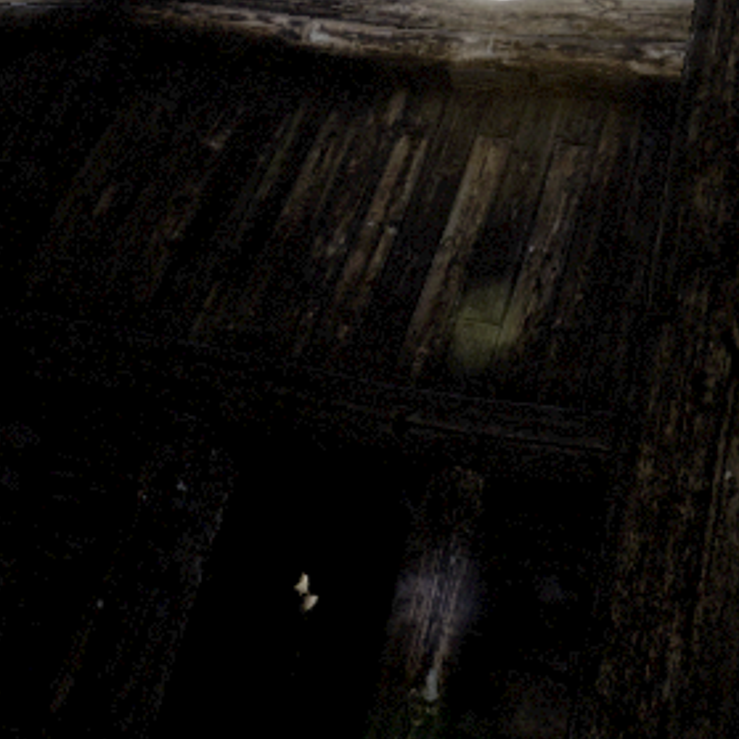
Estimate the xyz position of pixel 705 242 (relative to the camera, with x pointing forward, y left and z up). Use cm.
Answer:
(159, -65, 24)

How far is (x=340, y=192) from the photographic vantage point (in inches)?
200

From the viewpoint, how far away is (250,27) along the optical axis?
574 cm

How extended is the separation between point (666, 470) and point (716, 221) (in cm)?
51

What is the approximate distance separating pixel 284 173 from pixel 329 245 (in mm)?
655

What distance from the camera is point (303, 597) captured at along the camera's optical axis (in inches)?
433

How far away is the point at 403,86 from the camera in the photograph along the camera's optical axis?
540cm

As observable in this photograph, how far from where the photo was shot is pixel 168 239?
201 inches

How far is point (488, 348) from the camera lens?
4283 millimetres

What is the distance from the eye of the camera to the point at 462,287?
4.51m

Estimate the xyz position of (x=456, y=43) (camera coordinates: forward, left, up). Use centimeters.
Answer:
(530, -56, 196)

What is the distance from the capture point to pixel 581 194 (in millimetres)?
4636

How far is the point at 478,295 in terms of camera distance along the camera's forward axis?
4458 mm

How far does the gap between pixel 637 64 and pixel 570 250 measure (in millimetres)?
1277

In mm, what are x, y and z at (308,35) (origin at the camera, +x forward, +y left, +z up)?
(5610, 350, 2074)
